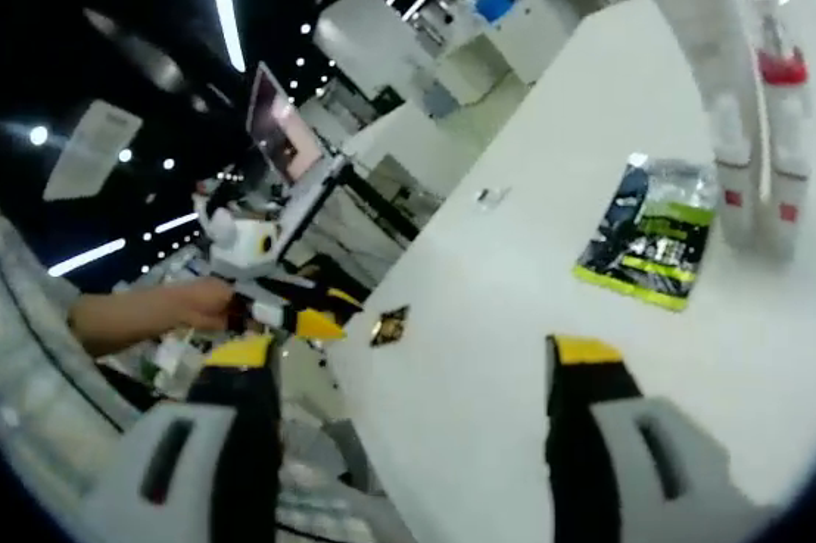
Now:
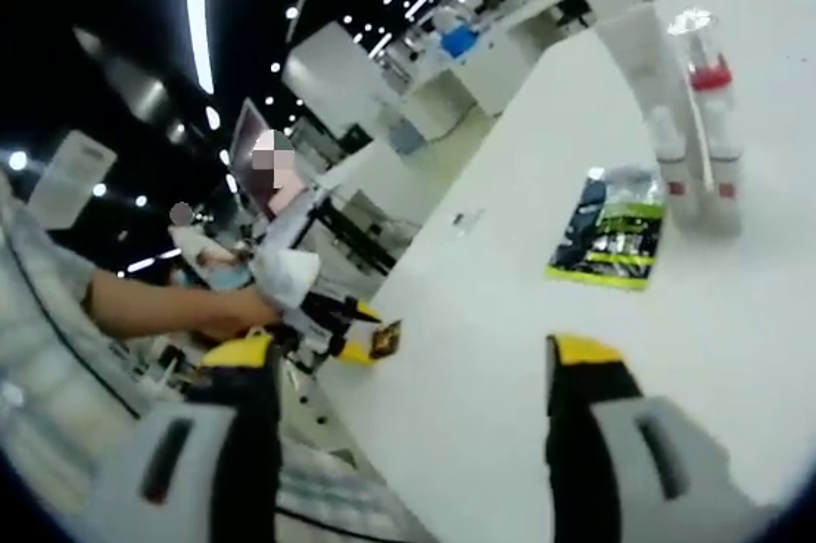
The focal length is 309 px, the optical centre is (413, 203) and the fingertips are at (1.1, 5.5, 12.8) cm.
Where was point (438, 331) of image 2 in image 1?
[448, 320]
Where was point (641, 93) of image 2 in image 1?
[702, 75]
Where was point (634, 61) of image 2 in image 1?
[694, 34]
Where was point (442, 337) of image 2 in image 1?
[452, 327]
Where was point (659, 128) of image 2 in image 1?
[722, 124]
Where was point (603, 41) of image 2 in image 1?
[657, 6]
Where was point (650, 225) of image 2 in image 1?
[695, 233]
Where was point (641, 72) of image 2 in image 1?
[703, 50]
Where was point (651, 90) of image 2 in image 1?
[715, 73]
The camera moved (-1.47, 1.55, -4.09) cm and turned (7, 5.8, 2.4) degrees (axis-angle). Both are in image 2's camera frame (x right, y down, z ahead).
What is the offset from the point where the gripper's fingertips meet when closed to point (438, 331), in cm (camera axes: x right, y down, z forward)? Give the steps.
Match in image 1: (448, 320)
Lens distortion: small
Without the rotation = (448, 320) rotated by (-7, -5.8, -2.4) degrees = (424, 363)
Shift in y = 363 − 331 = 32 px
Pixels from centre = 363 − 203 = 160 px
Depth = (focal length × move down − pixels from centre × move ahead) ÷ shift = (309 × 1.55 − 160 × (-4.09)) ÷ 32 = (478.95 − (-654.4)) ÷ 32 = 1133.35 ÷ 32 = 35.4 cm
Right of the camera ≈ 3.0 cm
Down from the camera ≈ 15.7 cm
Offset = (right, down, depth) − fingertips = (3.0, 15.7, 35.4) − (1.1, 5.5, 12.8) = (1.9, 10.2, 22.6) cm
If I closed now, would that point be between the fingertips? no
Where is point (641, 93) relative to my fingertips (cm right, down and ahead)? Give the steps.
Match in image 1: (702, 75)
Lens distortion: too large to triangulate
Estimated depth ≈ 17.6 cm
Right of the camera ≈ 17.3 cm
Down from the camera ≈ -8.4 cm
Offset = (right, down, depth) − fingertips = (17.3, -8.4, 17.6) − (1.1, 5.5, 12.8) = (16.2, -13.9, 4.8) cm
If I closed now, would that point be between the fingertips? no
